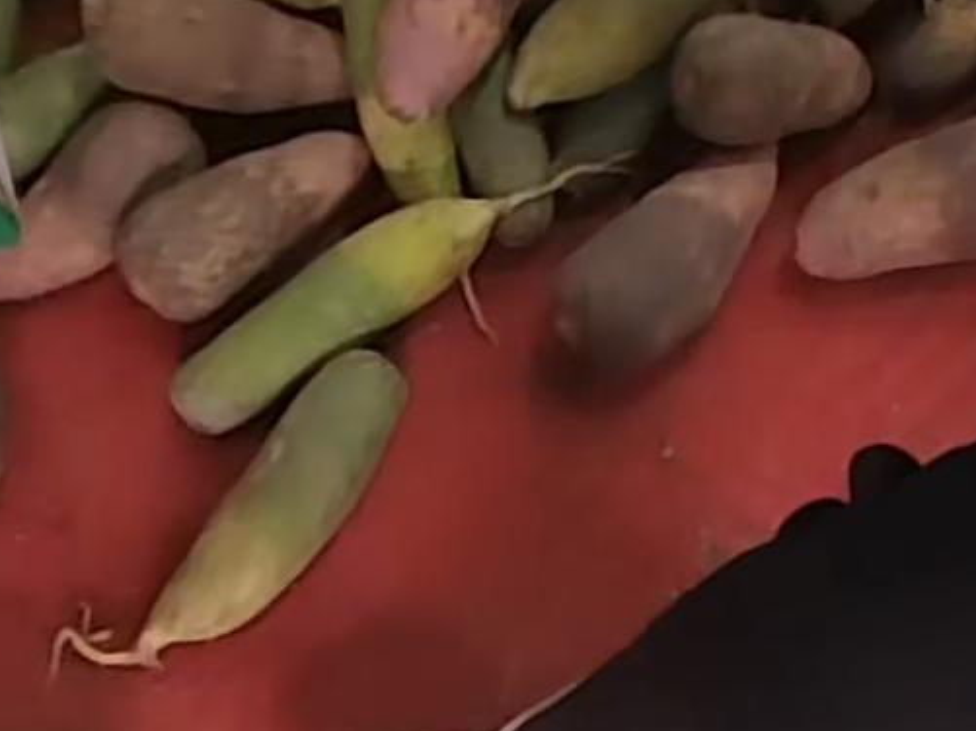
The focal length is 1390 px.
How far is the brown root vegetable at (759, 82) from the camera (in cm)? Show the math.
Edge pixels: (669, 82), (871, 82)
Physical span ≈ 12.1 cm
Span in pixels = 871 − 669 = 202 px
Depth = focal length × physical span / span in pixels = 1390 × 12.1 / 202 = 83.3 cm
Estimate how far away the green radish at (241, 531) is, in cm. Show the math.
Edge pixels: (104, 668), (401, 371)
Physical span ≈ 23.2 cm
Span in pixels = √((401 − 104)² + (668 − 371)²) = 420 px
Depth = focal length × physical span / span in pixels = 1390 × 23.2 / 420 = 76.8 cm
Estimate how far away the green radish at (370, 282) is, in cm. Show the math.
Edge pixels: (194, 432), (623, 158)
Physical span ≈ 30.1 cm
Span in pixels = √((623 − 194)² + (432 − 158)²) = 509 px
Depth = focal length × physical span / span in pixels = 1390 × 30.1 / 509 = 82.2 cm
